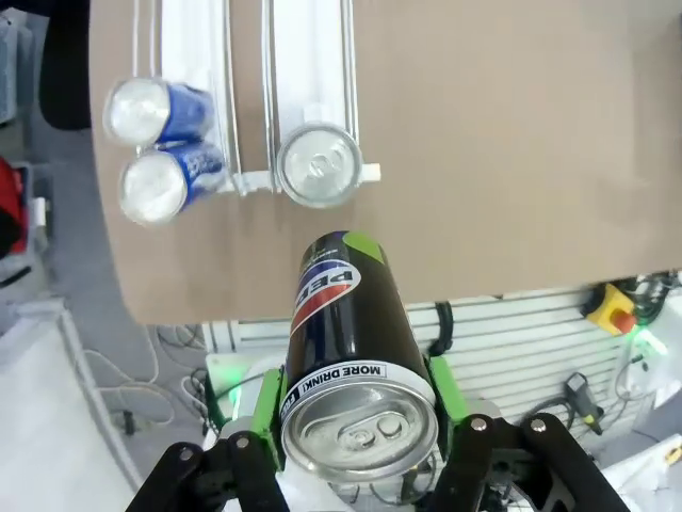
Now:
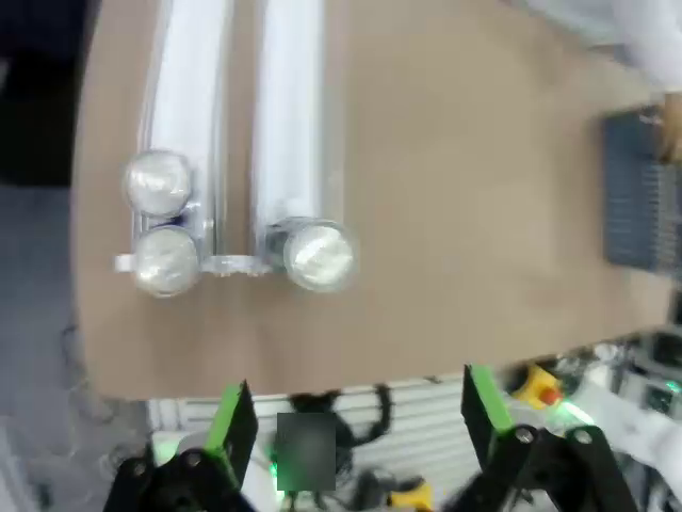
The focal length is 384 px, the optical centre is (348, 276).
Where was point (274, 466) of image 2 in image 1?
hidden
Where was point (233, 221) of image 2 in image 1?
[253, 136]
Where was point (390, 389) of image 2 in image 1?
[449, 307]
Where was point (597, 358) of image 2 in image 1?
[679, 285]
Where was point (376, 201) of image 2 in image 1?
[413, 99]
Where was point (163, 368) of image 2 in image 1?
[198, 293]
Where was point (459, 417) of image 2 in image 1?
[528, 339]
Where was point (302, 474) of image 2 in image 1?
hidden
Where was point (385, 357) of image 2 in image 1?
[433, 274]
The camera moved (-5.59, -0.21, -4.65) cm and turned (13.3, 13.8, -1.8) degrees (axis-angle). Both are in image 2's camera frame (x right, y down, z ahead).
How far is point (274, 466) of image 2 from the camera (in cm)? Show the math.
Match in image 1: hidden, so can't triangulate
Estimated depth: about 56.4 cm
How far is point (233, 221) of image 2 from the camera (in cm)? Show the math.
Match in image 1: (253, 136)
Lens distortion: too large to triangulate
Estimated depth: about 39.9 cm
